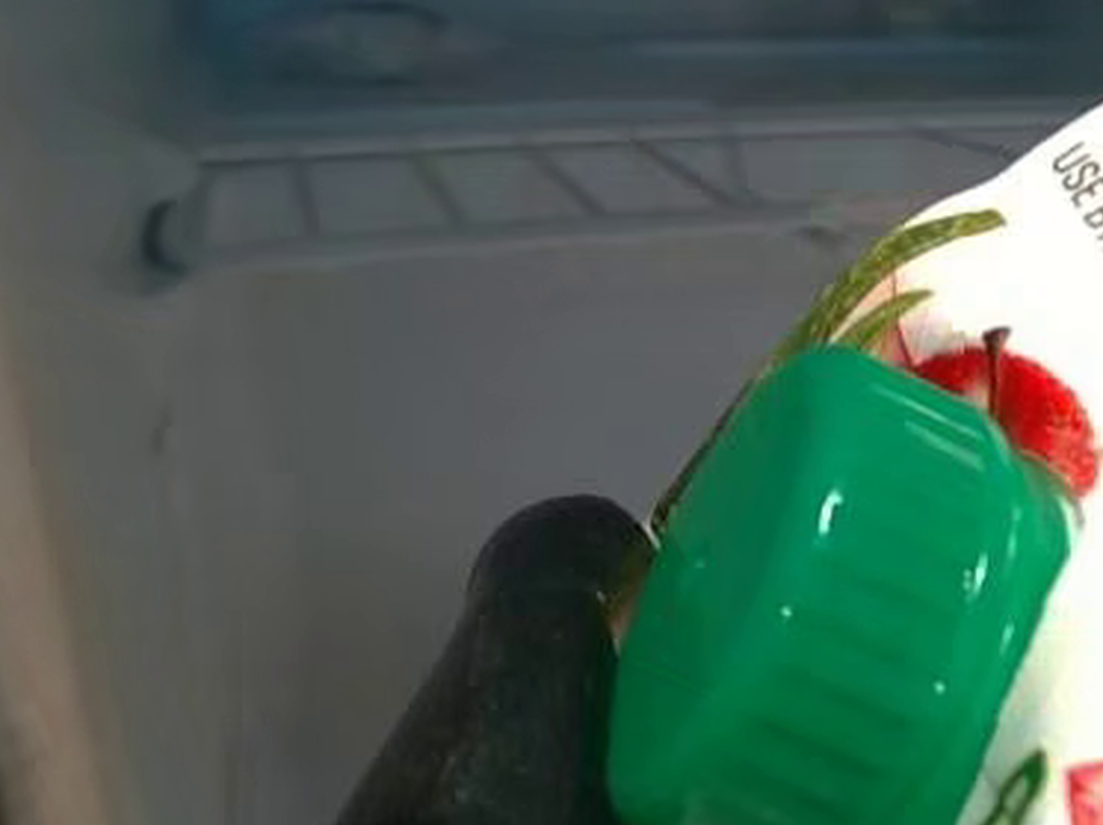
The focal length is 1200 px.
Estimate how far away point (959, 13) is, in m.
0.493
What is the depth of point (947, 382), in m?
0.070
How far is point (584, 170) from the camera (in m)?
0.302
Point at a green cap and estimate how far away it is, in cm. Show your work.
Pixel: (861, 560)
Edges: (658, 565), (1000, 705)
Apparent span = √((1000 − 658)² + (705 − 565)²) = 370 px
Actual span ≈ 2.0 cm
Distance from the camera = focal length × actual span / apparent span = 1200 × 2.0 / 370 = 6.5 cm
